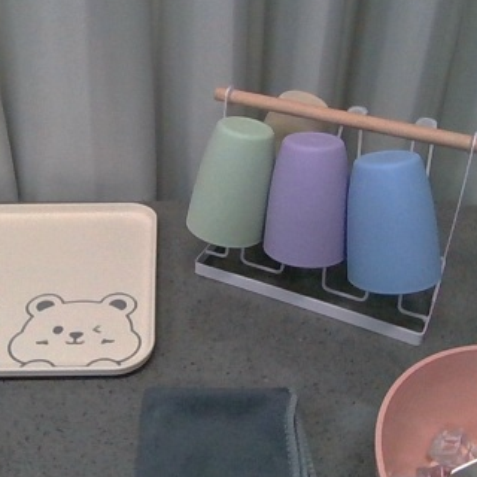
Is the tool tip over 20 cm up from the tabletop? yes
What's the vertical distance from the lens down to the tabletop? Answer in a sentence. It's 36.6 cm up.
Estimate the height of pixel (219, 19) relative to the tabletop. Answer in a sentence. Its height is 22.9 cm.
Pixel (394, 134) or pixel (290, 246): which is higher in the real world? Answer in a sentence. It's pixel (394, 134).
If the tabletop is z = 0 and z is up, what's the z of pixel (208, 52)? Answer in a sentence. Its height is 19.1 cm.
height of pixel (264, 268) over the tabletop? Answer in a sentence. Its height is 1.6 cm.
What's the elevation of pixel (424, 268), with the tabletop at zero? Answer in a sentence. Its height is 8.5 cm.
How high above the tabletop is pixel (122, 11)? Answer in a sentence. It's 23.8 cm up.
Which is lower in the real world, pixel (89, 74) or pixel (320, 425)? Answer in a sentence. Pixel (320, 425) is lower.
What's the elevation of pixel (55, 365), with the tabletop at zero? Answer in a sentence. It's 0.0 cm up.
